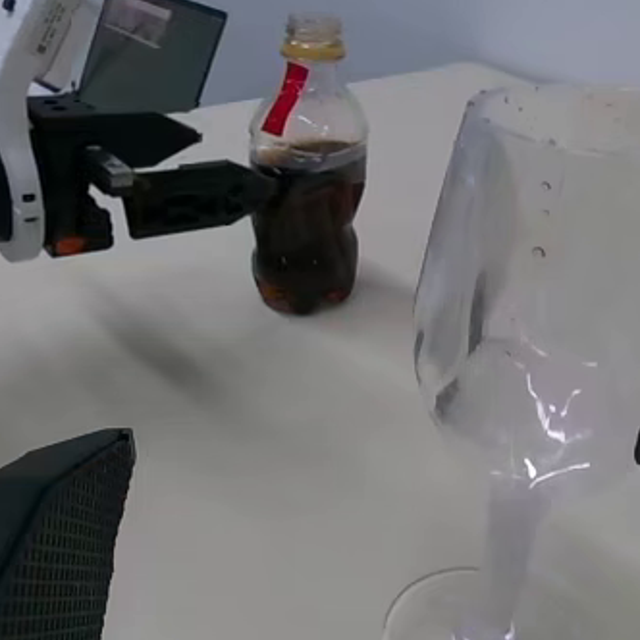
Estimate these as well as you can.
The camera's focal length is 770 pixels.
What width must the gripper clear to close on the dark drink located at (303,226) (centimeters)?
5.4 centimeters
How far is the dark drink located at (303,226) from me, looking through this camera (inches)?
15.7 inches
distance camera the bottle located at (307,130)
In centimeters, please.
38.2 centimeters
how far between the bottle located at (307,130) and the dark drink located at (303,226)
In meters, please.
0.048 meters
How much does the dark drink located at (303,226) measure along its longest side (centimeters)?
9.5 centimeters
